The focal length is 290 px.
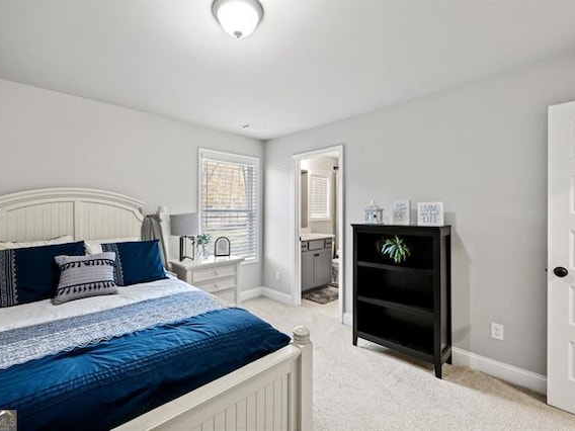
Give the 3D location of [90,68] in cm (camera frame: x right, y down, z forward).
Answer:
(-156, -117, 223)

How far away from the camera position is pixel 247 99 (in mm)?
2878

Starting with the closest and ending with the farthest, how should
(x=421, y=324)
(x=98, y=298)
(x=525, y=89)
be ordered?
(x=98, y=298) → (x=525, y=89) → (x=421, y=324)

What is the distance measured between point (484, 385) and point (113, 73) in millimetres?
3856

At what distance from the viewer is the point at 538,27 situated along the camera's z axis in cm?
185

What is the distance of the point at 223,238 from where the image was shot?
3782mm

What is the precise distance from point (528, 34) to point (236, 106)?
2392 mm

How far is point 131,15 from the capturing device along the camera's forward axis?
1.65 meters

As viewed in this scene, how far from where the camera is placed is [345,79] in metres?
2.48

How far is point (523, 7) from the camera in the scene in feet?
5.45

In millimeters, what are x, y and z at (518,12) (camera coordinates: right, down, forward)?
(1320, -1162, 1702)

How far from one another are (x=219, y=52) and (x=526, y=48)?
2146mm

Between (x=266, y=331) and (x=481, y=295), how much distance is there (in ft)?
6.69

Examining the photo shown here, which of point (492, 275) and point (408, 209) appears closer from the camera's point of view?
point (492, 275)

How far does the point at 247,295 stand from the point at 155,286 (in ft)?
7.36

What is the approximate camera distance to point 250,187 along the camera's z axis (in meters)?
4.44

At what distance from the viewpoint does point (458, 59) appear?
219cm

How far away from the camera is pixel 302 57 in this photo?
211 cm

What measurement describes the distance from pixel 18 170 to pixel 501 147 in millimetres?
4126

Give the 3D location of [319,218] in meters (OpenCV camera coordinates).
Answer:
(0.62, 0.05, 5.78)

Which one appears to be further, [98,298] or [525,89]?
[525,89]

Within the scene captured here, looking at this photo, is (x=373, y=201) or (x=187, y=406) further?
(x=373, y=201)

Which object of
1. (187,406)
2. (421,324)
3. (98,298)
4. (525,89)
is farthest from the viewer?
(421,324)
